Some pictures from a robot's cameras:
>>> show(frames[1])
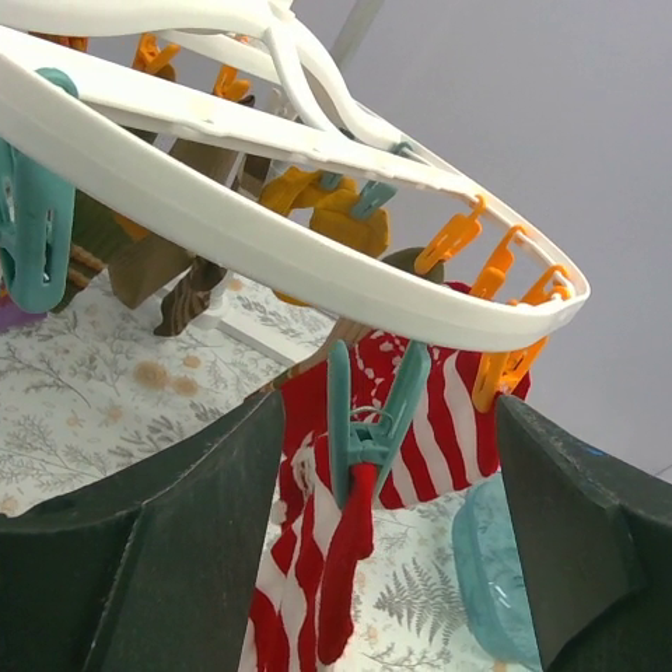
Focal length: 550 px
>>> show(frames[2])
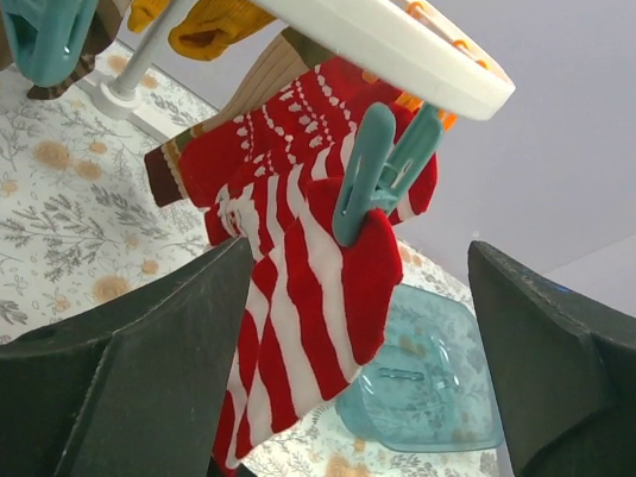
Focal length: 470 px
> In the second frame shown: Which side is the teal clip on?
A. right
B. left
B. left
